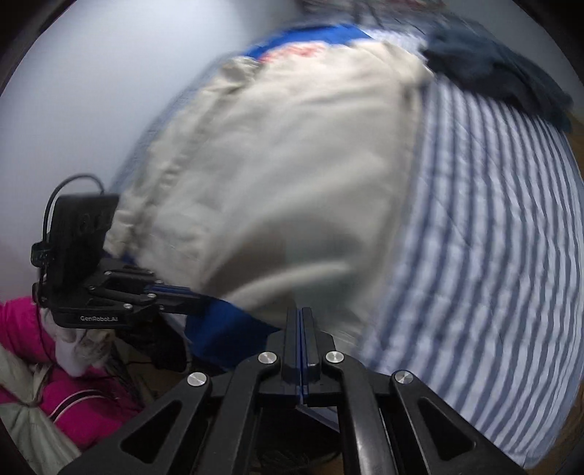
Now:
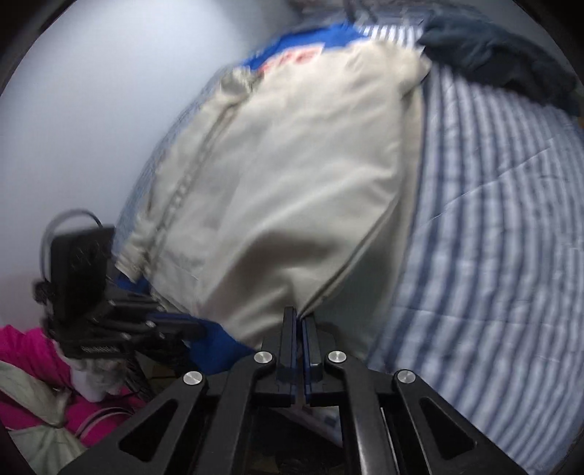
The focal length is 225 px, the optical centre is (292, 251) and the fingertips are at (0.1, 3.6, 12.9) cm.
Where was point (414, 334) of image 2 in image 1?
[408, 313]
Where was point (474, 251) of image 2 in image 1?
[463, 239]
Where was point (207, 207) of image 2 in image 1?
[202, 185]
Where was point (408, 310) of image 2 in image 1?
[401, 289]
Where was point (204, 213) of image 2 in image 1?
[199, 190]
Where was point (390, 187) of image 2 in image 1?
[388, 175]
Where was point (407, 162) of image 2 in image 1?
[405, 154]
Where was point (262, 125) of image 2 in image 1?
[264, 110]
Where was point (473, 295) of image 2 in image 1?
[463, 279]
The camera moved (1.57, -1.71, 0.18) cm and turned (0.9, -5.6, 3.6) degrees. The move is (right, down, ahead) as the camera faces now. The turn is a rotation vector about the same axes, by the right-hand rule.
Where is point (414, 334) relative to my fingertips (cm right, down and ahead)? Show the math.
Same point in image 1: (408, 313)
Lens distortion: too large to triangulate
Depth by eye ≈ 13.5 cm
Right of the camera ≈ 8.7 cm
Down from the camera ≈ 5.9 cm
From the fingertips = (right, down, depth) - fingertips = (8.7, 5.9, 13.5) - (0.1, 3.6, 12.9) = (8.6, 2.3, 0.6) cm
Between the fingers? no
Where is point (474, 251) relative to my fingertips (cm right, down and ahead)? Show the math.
Same point in image 1: (463, 239)
Lens distortion: large, but it mostly cancels out here
With the camera's turn undone = (463, 239) rotated by (-0.9, 5.6, -3.6) degrees = (499, 229)
Parallax in x = 499 - 474 = 25 px
Pixels from centre = 499 - 292 = 207 px
Depth = (focal length · move right - pixels from centre · move ahead) / parallax = (225 · 1.57 - 207 · 0.18) / 25 = (353.25 - 37.26) / 25 = 315.99 / 25 = 12.6 cm
Right of the camera ≈ 13.4 cm
Down from the camera ≈ -0.1 cm
From the fingertips = (right, down, depth) - fingertips = (13.4, -0.1, 12.6) - (0.1, 3.6, 12.9) = (13.3, -3.7, -0.3) cm
Between the fingers? no
